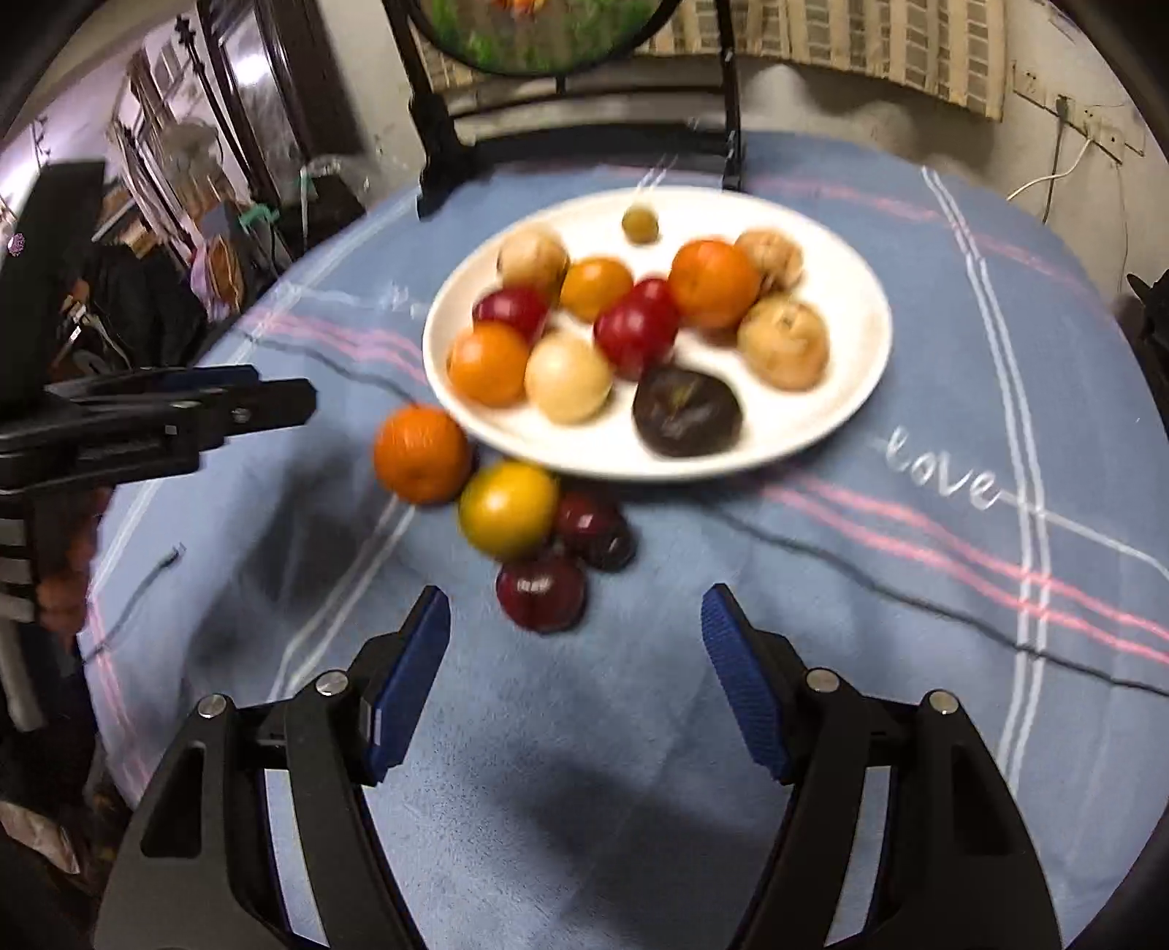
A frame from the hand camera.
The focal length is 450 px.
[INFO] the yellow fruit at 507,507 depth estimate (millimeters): 164
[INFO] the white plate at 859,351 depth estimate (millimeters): 179
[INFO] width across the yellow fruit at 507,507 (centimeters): 3.8
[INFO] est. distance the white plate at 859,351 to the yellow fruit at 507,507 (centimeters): 17.6
